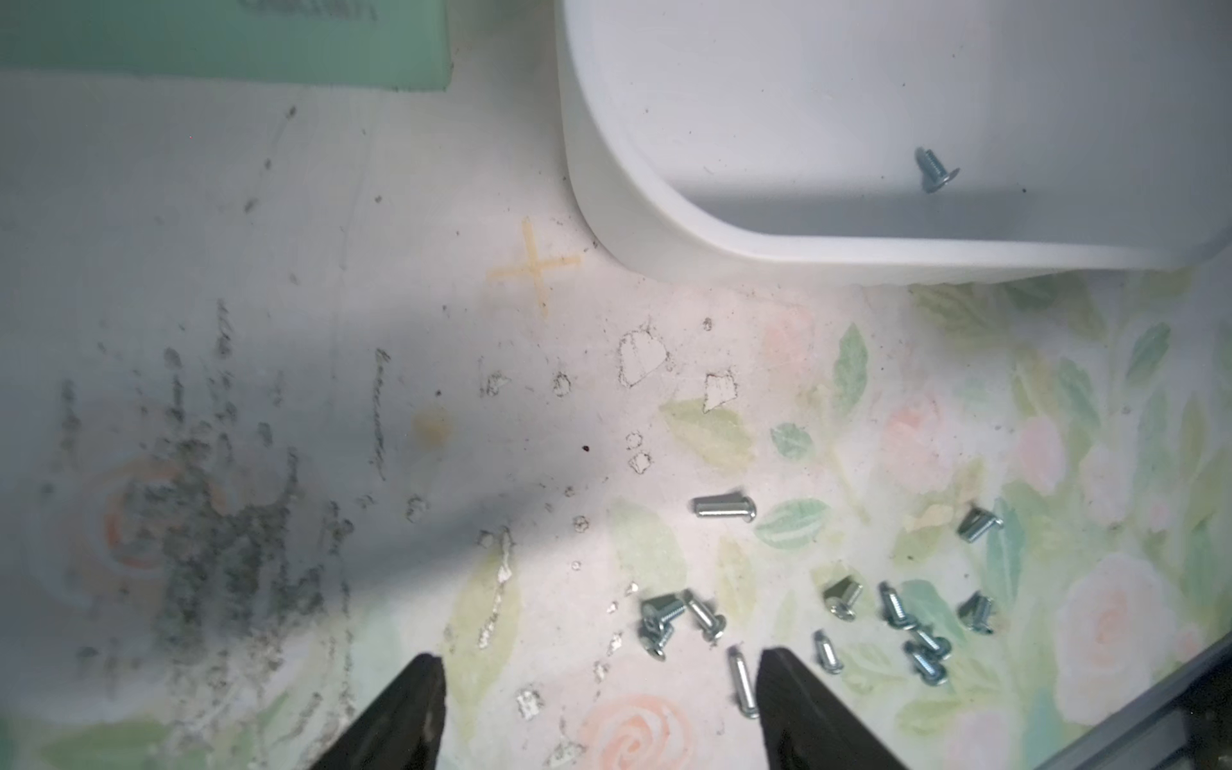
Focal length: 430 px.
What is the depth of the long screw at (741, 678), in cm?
17.4
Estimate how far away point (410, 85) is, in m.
0.140
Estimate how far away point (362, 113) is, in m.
0.139
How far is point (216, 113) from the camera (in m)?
0.130
